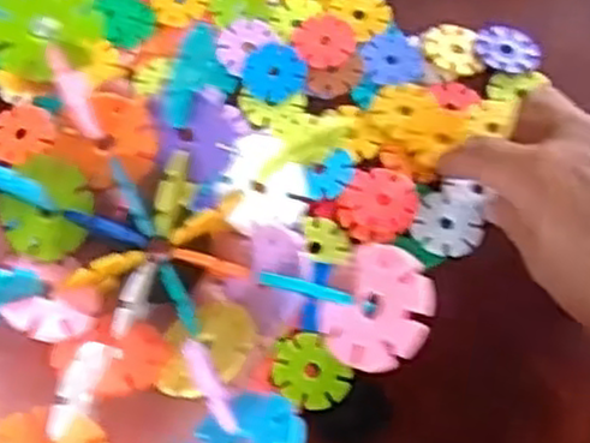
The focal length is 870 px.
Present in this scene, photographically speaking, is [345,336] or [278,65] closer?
[345,336]

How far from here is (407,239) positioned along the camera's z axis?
399 mm

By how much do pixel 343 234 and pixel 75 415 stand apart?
0.198 m

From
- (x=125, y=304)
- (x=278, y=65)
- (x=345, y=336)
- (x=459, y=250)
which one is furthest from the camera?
(x=278, y=65)

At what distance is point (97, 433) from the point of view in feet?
0.733

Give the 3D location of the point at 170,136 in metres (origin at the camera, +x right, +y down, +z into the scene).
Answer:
(-0.039, -0.026, 0.265)

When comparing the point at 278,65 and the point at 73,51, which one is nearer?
the point at 73,51

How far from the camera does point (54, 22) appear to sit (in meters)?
0.237

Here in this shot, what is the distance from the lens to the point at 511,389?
14.87 inches

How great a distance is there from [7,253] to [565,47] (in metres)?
0.319

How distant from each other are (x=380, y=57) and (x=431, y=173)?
72 millimetres

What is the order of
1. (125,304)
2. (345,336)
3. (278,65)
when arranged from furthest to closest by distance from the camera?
(278,65) → (125,304) → (345,336)

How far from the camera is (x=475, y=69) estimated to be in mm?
440

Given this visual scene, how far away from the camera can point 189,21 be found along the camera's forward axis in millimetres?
444

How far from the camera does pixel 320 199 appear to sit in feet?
1.337

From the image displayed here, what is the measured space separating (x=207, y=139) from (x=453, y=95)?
8.11 inches

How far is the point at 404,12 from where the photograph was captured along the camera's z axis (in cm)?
45.6

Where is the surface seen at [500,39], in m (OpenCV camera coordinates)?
(0.104, -0.093, 0.448)

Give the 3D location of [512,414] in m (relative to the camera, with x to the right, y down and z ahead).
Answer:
(0.089, 0.079, 0.373)

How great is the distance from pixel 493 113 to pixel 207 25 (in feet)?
0.489

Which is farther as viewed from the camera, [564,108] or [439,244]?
[439,244]

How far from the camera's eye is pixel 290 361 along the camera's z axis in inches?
14.63

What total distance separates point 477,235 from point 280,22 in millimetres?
149
